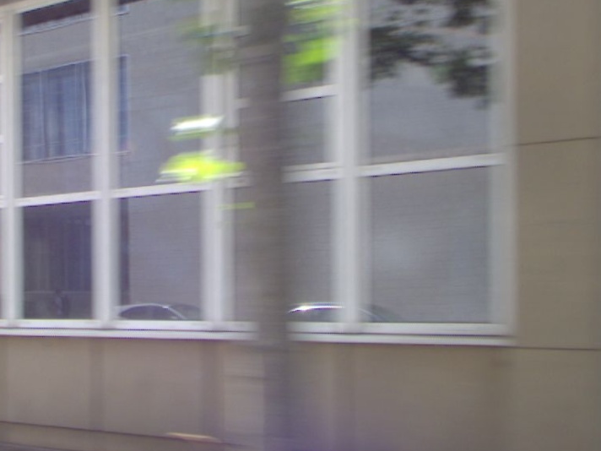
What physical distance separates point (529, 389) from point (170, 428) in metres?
2.98

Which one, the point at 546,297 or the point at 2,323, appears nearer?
the point at 546,297

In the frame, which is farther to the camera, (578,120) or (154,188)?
(154,188)

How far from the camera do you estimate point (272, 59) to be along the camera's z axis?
2924 mm

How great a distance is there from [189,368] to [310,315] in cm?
412

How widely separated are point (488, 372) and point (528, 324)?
57 cm

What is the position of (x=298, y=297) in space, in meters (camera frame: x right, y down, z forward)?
(-0.01, 0.24, 2.91)

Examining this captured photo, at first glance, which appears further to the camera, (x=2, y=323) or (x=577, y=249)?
(x=2, y=323)

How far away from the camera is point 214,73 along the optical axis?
333cm

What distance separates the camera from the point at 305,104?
2995mm

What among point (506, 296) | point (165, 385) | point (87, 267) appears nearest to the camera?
point (506, 296)

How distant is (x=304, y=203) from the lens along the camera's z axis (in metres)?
2.94

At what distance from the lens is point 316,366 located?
2.99 metres

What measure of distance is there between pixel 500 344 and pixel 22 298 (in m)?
4.54

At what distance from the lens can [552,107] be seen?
18.1 ft

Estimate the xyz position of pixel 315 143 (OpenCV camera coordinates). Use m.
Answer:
(0.04, -0.27, 2.98)

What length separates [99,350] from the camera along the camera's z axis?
285 inches

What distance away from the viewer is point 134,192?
739 centimetres

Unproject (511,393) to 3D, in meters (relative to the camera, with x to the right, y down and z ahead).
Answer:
(1.41, 1.10, 5.83)

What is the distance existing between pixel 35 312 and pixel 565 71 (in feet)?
18.9

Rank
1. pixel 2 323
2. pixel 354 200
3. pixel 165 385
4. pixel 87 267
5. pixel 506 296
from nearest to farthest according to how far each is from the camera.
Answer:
pixel 506 296
pixel 354 200
pixel 165 385
pixel 2 323
pixel 87 267

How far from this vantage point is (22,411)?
24.8ft

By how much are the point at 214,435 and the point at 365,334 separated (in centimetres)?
148
